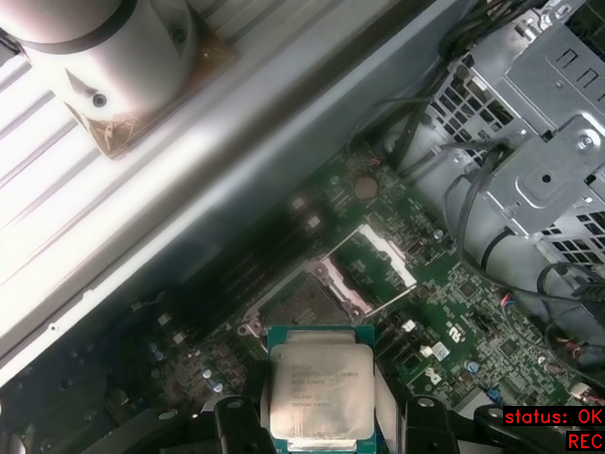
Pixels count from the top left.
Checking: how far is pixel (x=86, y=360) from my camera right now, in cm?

26.7

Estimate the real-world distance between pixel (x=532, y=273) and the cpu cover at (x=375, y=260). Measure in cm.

14.2

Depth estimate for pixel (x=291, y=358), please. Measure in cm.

15.4

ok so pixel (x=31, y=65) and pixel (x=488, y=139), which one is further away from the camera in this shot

pixel (x=31, y=65)

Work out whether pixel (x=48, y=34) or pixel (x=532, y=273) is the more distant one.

pixel (x=532, y=273)

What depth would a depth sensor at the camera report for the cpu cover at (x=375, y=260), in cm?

32.4

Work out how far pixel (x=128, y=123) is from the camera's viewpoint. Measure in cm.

35.8

